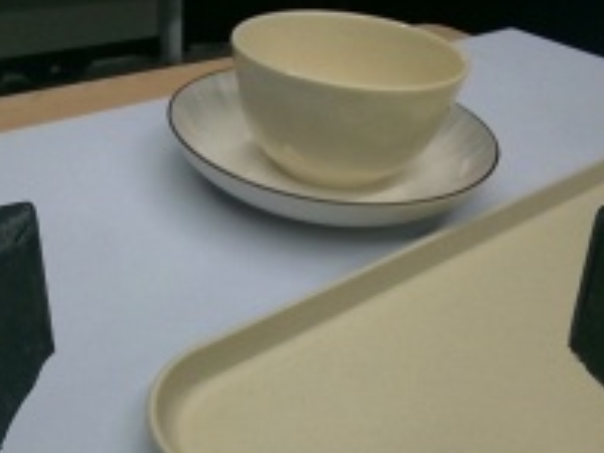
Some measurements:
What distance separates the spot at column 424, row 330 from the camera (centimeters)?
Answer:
26.9
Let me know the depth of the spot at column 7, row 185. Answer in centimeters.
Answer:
33.6
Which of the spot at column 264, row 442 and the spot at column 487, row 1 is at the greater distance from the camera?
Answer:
spot at column 487, row 1
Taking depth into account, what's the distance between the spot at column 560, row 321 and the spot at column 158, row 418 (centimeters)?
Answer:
17.8
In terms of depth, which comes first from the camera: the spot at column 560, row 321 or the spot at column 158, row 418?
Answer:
spot at column 158, row 418
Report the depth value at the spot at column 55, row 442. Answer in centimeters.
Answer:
20.2
